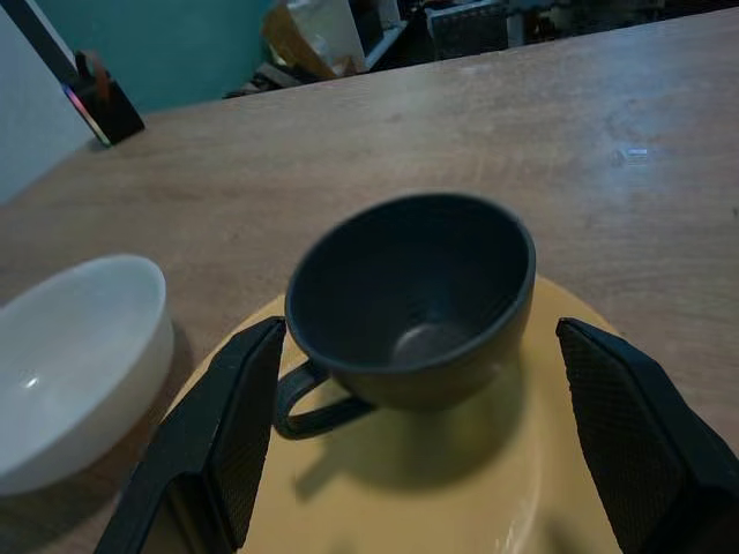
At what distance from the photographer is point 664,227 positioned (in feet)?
0.759

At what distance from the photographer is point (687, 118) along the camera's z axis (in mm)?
293

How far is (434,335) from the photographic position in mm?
212

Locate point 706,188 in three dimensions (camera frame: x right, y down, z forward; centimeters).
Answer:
(17.5, -4.4, 24.2)

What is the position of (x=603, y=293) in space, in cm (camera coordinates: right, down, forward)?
(10.8, 0.9, 21.6)

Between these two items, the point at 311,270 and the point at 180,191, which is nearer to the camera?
the point at 311,270

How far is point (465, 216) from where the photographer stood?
20.3cm

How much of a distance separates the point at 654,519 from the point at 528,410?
0.111 metres

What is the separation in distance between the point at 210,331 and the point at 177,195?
0.696ft

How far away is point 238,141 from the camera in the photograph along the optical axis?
49.2 centimetres

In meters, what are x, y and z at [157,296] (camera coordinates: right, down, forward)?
(-0.124, 0.013, 0.278)

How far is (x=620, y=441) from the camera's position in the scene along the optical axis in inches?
3.18

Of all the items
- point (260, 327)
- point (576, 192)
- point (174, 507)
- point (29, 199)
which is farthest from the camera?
point (29, 199)

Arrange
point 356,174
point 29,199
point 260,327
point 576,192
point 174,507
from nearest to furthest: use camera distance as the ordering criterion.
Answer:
point 174,507 < point 260,327 < point 576,192 < point 356,174 < point 29,199

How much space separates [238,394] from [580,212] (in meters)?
0.237

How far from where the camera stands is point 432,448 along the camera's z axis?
7.08 inches

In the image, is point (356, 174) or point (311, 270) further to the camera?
point (356, 174)

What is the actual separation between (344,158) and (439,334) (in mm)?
225

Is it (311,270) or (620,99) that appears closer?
(311,270)

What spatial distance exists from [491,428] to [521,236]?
0.074m

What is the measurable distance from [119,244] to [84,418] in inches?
9.65

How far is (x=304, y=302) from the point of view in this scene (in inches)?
7.27

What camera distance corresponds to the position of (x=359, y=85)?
1.643 ft
